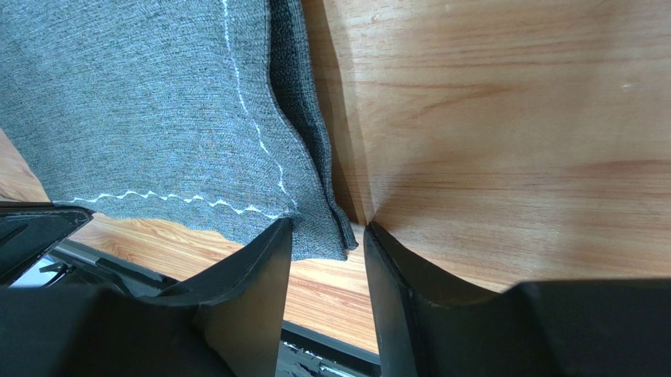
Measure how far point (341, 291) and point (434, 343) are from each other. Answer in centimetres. 14.7 cm
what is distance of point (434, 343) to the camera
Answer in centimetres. 5.7 cm
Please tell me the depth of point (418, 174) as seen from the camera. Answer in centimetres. 12.1 cm
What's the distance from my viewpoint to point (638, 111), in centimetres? 8.0 cm
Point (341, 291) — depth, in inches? 7.8 in
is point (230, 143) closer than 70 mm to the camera no
